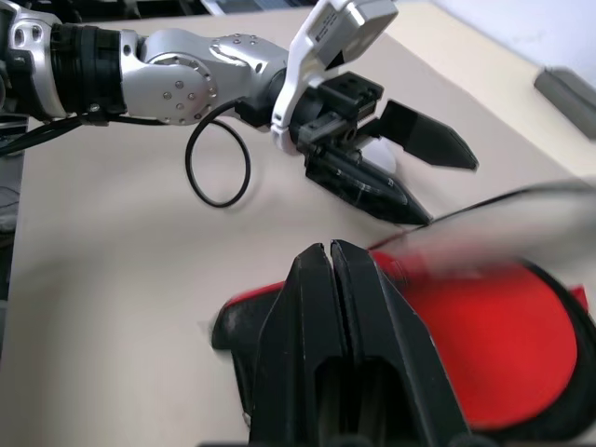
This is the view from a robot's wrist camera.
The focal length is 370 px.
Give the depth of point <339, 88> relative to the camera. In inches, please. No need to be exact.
Its depth is about 10 in.
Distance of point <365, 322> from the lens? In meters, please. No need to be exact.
The camera is 0.06 m from point <365, 322>.
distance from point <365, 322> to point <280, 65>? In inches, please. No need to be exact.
approx 9 in
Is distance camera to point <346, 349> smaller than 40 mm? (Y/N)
N
